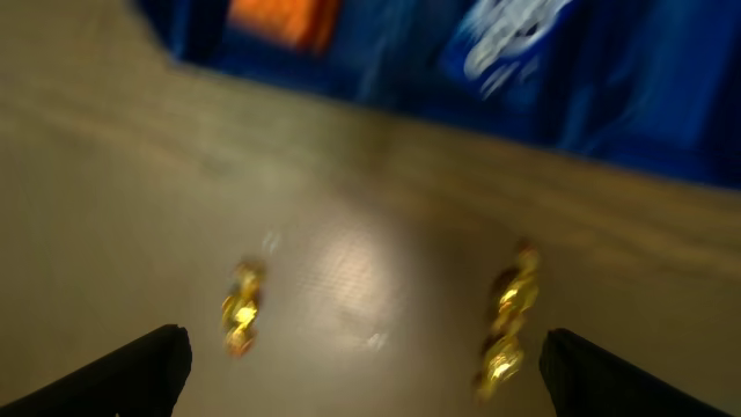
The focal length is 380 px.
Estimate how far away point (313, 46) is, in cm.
18.6
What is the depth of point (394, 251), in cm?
23.8
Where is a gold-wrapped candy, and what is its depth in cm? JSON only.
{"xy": [240, 307], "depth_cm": 24.1}
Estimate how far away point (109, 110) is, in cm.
22.0
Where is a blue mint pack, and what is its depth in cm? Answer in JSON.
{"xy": [503, 36], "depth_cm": 17.2}
